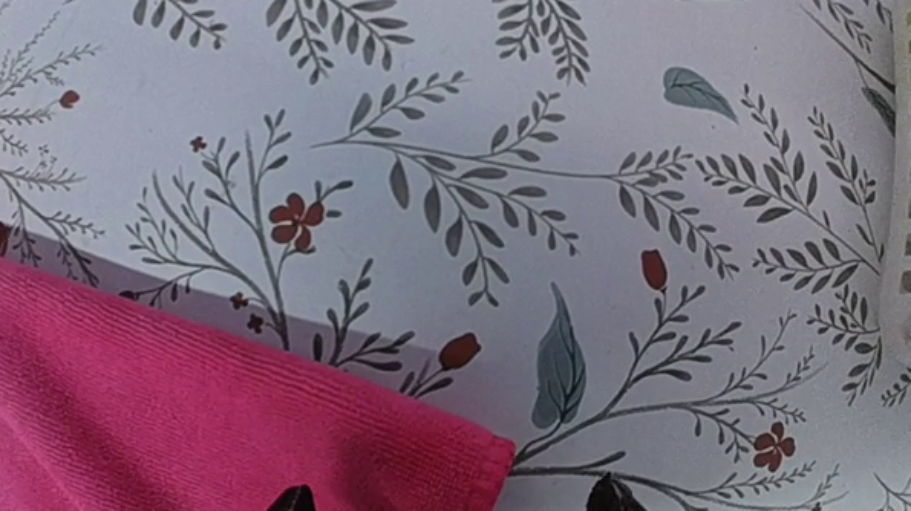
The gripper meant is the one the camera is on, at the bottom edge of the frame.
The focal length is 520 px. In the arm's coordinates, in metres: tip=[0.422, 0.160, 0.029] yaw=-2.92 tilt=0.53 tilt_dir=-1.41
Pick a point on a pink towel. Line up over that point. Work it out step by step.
Pink towel: at (127, 436)
Going straight down, the gripper lands at: (450, 488)
Gap right in the picture ≈ -0.076 m
Gap up in the picture ≈ 0.009 m
Picture right, in the arm's axes = (cos(yaw), sin(yaw)) = (cos(-2.92), sin(-2.92)) = (-0.976, -0.220)
Picture up, in the arm's axes = (-sin(yaw), cos(yaw)) = (0.220, -0.976)
Move = gap right × picture right + gap up × picture up = -0.076 × (-0.976, -0.220) + 0.009 × (0.220, -0.976) = (0.076, 0.008) m
Goal = tip + move = (0.422, 0.160) + (0.076, 0.008) = (0.498, 0.168) m
Length of the move = √(0.076² + 0.008²) = 0.076 m
Lined up before the move (within 0.02 m)? 0.076 ≥ 0.02, so no
